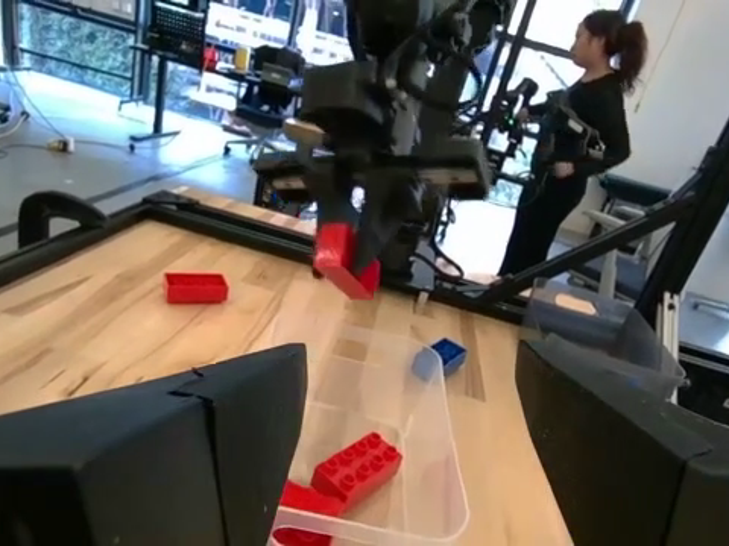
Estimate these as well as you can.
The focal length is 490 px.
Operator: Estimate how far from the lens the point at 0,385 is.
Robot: 365 mm
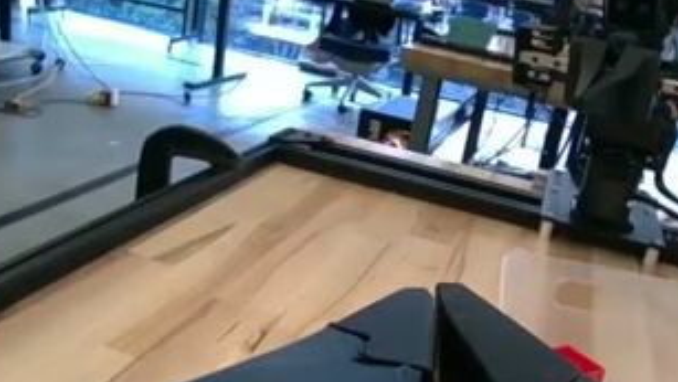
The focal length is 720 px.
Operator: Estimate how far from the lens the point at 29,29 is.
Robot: 4577 mm
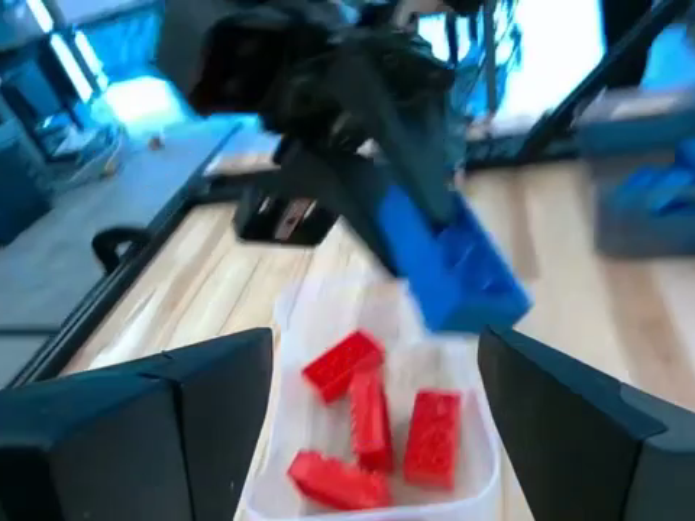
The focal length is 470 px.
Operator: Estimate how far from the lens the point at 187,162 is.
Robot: 3273 mm
